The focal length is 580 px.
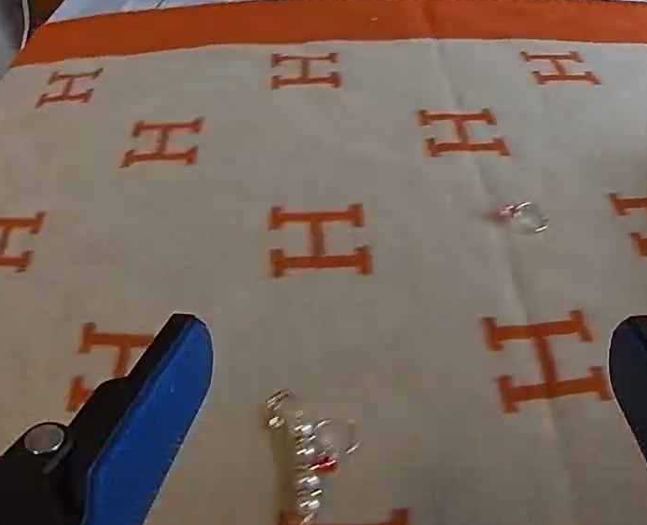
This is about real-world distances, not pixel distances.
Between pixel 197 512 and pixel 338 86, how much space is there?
10.29 inches

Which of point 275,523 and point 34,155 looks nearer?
point 275,523

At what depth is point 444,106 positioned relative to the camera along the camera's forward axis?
32.7 centimetres

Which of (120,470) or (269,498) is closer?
(120,470)

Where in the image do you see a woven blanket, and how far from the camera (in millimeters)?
(183, 266), 263 millimeters

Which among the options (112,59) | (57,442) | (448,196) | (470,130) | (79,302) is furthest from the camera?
(112,59)

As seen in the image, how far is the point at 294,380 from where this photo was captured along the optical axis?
0.223 metres

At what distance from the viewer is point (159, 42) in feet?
1.320

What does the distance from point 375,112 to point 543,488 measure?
22.9 centimetres

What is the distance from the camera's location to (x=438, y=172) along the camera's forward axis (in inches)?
11.46

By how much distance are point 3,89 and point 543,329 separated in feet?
1.330

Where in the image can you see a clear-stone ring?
(524, 217)

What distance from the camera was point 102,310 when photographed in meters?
0.249

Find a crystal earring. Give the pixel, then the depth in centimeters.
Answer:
(304, 457), 19.9 centimeters

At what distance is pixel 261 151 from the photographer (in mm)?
312

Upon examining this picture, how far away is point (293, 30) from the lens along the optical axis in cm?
39.8

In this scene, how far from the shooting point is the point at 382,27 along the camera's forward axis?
395 mm

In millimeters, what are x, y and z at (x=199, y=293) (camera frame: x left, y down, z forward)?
(55, 15, 252)

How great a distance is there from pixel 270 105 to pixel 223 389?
18.6 cm

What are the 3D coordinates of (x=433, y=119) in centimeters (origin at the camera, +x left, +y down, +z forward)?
(-6.3, -8.2, 32.0)
